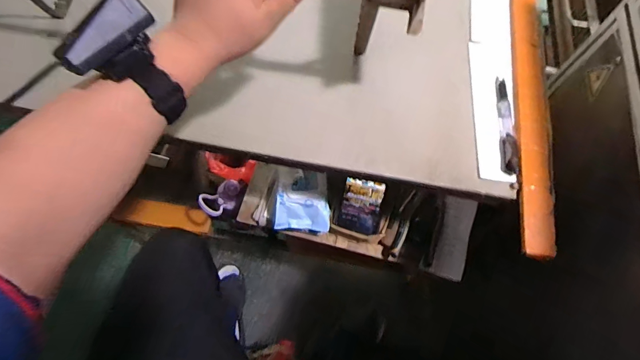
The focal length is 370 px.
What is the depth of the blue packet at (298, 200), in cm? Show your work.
Edge pixels: (301, 169), (301, 231)
Real span ≈ 10.1 cm
Span in the image = 231 - 169 = 62 px
Depth = focal length * real span / span in the image = 370 * 10.1 / 62 = 60.3 cm
